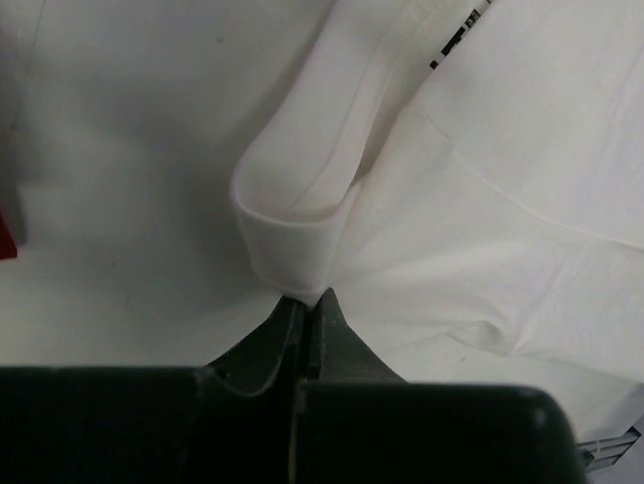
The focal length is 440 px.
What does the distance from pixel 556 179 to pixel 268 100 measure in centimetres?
15.2

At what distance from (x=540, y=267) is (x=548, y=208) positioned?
0.04 metres

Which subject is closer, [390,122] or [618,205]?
[390,122]

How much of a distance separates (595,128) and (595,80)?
1.01 inches

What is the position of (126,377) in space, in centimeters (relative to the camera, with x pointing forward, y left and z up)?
(3.4, 1.5, -1.1)

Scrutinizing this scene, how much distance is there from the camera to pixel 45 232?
0.12m

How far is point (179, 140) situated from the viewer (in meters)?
0.12

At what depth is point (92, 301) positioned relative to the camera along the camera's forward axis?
0.14 metres

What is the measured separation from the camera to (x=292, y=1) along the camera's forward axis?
11.5 cm

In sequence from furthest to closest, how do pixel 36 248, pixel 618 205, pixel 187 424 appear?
1. pixel 618 205
2. pixel 36 248
3. pixel 187 424

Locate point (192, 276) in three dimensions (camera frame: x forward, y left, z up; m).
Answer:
(0.148, 0.043, -0.011)

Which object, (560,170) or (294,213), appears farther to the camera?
(560,170)

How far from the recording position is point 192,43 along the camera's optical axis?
110 mm

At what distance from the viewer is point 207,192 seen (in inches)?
5.28

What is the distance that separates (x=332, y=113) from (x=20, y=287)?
0.340 ft

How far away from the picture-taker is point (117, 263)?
13.4 cm

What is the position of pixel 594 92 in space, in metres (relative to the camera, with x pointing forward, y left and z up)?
(0.188, -0.120, 0.066)

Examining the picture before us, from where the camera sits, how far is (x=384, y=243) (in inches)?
6.93

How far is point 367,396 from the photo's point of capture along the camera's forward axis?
0.03 metres

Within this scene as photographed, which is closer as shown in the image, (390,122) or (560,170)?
(390,122)

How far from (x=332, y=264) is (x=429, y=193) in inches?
1.96

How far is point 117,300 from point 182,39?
0.08 meters

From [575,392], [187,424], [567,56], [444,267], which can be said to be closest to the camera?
[187,424]
